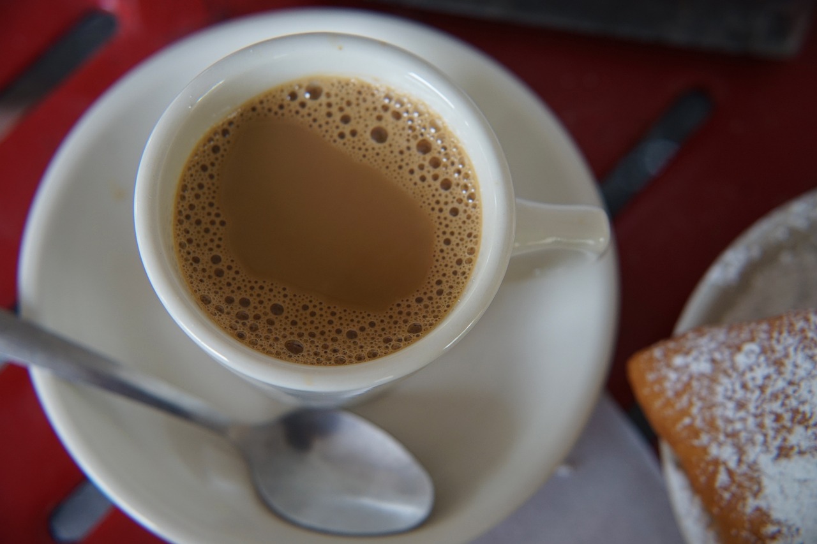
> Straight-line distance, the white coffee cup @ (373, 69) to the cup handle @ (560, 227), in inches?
About 2.4in.
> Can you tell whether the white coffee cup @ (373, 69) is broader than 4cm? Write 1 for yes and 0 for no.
1
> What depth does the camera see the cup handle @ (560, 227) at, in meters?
I'd say 0.205m.
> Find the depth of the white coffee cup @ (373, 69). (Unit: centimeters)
Roughly 21.2cm from the viewpoint.
